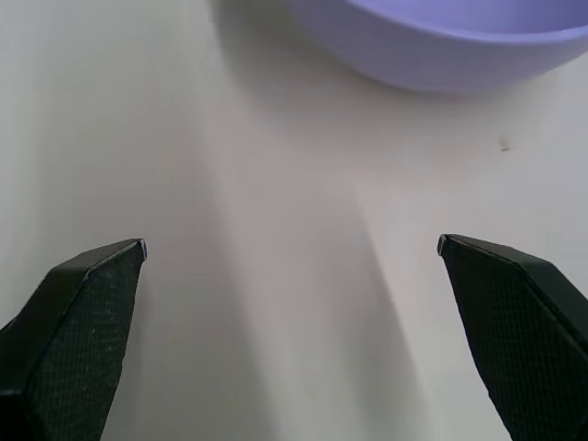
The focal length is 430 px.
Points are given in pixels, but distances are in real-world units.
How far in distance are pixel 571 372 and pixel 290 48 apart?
0.452 ft

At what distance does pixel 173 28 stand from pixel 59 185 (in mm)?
73

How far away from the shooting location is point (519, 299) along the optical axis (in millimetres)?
74

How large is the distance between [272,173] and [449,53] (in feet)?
0.21

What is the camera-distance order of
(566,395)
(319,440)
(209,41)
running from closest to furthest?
1. (566,395)
2. (319,440)
3. (209,41)

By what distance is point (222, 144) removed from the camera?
0.15 metres

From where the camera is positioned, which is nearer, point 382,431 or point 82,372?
point 82,372

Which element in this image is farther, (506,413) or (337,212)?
(337,212)

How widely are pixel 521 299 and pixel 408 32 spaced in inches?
2.63

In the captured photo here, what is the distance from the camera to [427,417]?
0.405 ft

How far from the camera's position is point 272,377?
0.413 ft

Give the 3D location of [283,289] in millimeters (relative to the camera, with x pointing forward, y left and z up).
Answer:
(134, 3, -21)

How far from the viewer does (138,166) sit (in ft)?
0.48

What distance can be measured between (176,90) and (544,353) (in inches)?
5.41

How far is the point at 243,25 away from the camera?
0.537 ft

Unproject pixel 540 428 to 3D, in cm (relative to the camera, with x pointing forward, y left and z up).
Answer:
(6.8, -3.8, -3.2)

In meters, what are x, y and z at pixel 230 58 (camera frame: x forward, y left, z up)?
(0.160, 0.024, 0.061)

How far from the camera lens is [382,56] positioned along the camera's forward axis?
0.12m

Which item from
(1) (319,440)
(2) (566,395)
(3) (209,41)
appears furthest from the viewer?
(3) (209,41)

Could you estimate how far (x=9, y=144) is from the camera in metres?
0.15

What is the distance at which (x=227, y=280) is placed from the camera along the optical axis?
0.441ft

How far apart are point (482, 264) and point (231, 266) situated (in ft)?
0.25

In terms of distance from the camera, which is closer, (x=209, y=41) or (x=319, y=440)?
(x=319, y=440)
